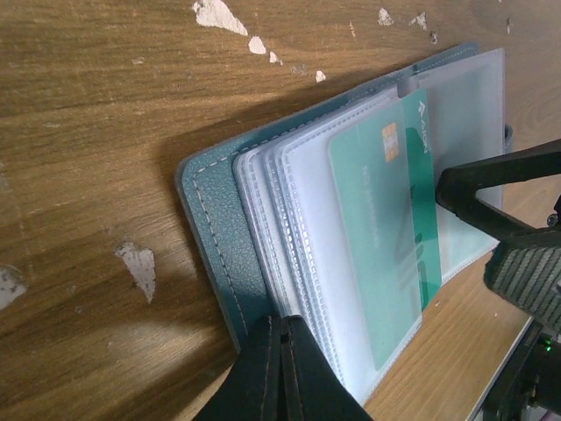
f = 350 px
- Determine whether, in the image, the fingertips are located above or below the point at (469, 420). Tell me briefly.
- In the image, the fingertips are above the point at (469, 420).
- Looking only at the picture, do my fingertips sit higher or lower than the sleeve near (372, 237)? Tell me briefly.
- In the picture, the fingertips appear lower than the sleeve near (372, 237).
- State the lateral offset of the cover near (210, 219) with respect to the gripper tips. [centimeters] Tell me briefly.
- The side-to-side move that centers the gripper on the cover near (210, 219) is 1.6 cm left.
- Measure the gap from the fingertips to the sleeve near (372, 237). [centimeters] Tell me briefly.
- Right now, the sleeve near (372, 237) is 4.1 cm from the gripper tips.
